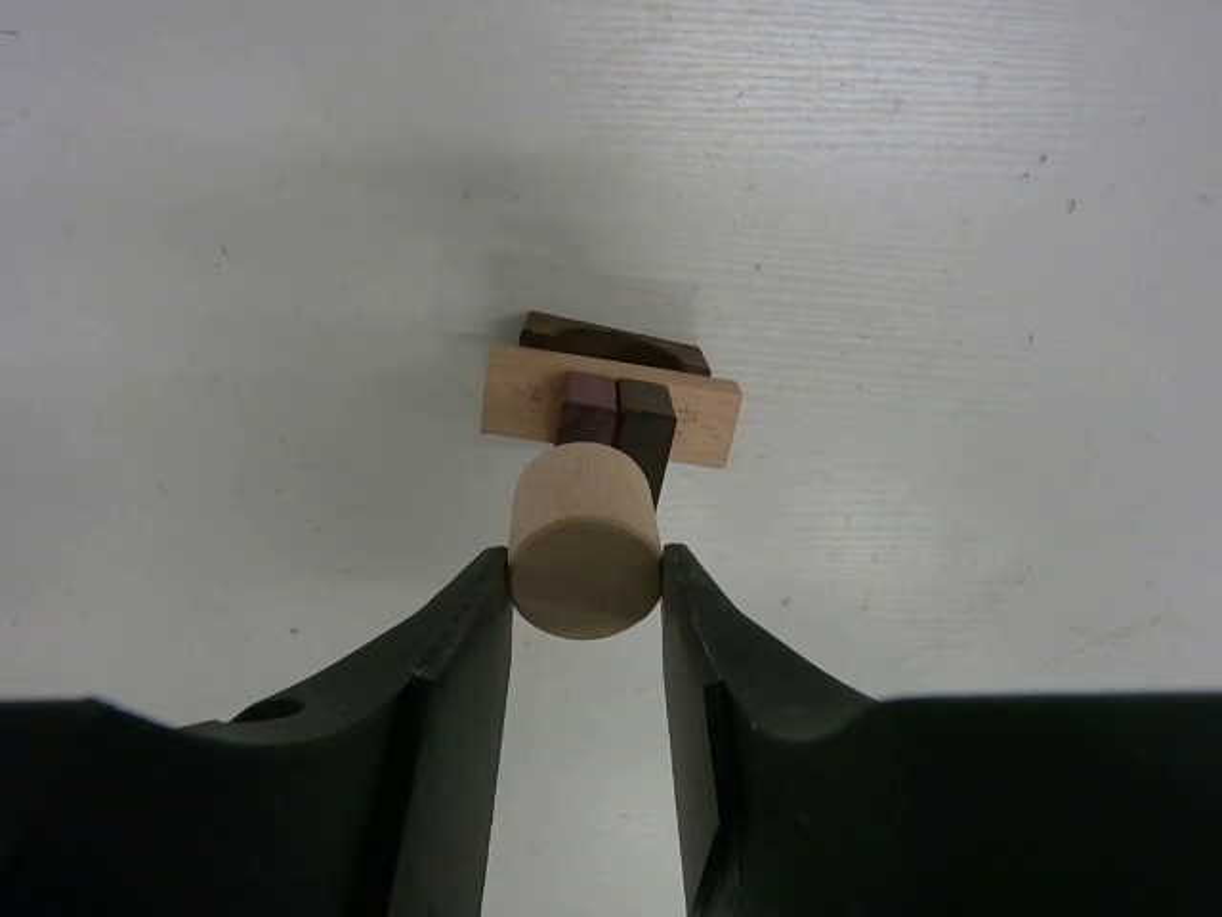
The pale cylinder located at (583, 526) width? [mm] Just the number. 28
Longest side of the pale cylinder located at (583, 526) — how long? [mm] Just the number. 41
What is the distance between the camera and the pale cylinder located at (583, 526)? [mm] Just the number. 140
